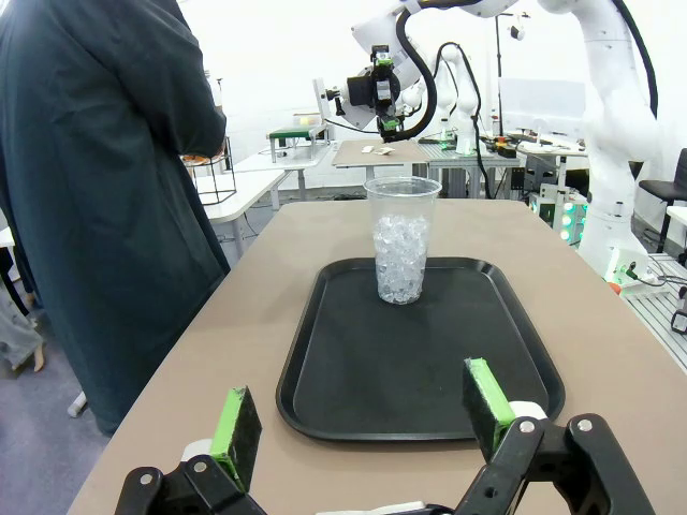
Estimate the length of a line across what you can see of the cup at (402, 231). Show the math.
Physical size ≈ 15.9 cm
Opposite edges: (402, 177), (402, 304)
Size in pixels = 304 - 177 = 127 px
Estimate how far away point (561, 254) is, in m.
0.600
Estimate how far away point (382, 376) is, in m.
0.372
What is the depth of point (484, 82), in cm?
307.4
